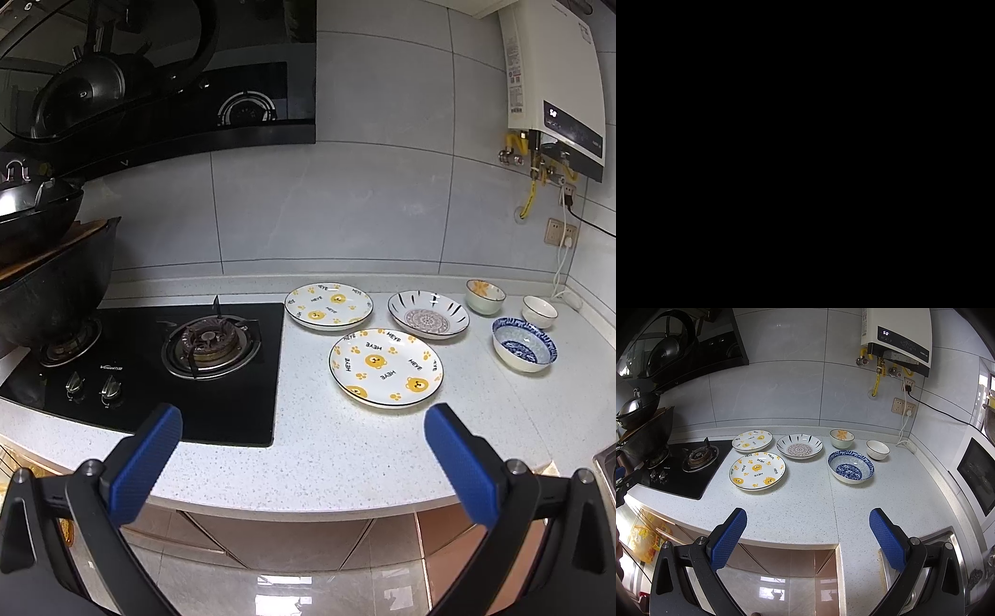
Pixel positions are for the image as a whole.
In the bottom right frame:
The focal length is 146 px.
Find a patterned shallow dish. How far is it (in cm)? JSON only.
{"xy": [799, 448], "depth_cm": 63.7}
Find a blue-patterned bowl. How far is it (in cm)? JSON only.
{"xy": [851, 469], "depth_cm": 52.9}
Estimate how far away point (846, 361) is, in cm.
51.6
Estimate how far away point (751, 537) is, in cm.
31.4
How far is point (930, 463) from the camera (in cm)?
55.6
